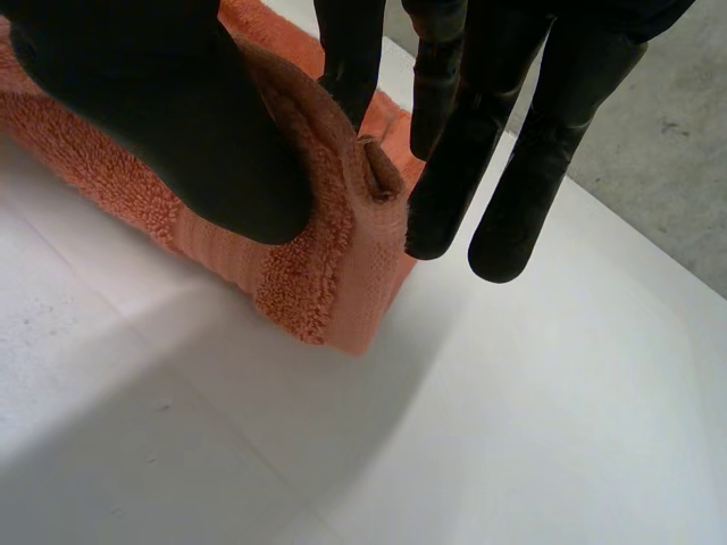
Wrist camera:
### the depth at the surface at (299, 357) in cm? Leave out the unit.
16.8

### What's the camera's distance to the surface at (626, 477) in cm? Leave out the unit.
21.8

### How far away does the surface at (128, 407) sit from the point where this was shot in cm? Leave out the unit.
12.8

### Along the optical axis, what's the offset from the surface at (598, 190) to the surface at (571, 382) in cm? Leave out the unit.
-31.1

